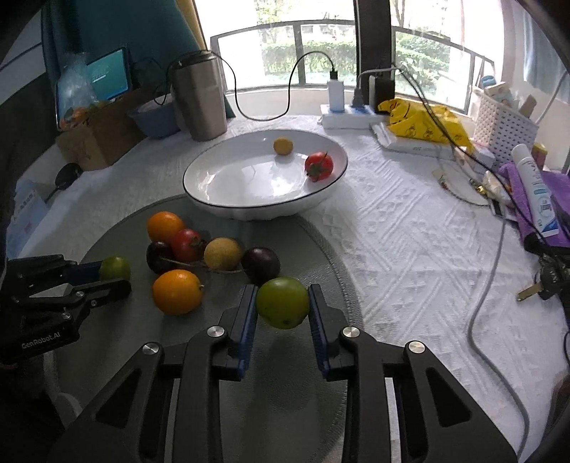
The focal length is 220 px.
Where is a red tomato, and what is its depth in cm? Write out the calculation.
Location: (319, 166)
Endpoints: (304, 170), (333, 163)
Size in pixels = sqrt((333 - 304)**2 + (170 - 163)**2) = 30 px
Real size ~ 3.0 cm
Distance from the camera = focal length * real size / size in pixels = 220 * 3.0 / 30 = 22.0 cm
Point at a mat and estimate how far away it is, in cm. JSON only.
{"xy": [321, 270], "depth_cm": 15.8}
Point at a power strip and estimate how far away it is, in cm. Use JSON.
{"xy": [347, 115], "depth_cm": 32.0}
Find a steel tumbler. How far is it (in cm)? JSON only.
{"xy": [199, 99], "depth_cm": 30.3}
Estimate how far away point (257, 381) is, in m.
0.109
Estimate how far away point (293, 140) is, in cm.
27.4
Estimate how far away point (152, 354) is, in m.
0.060
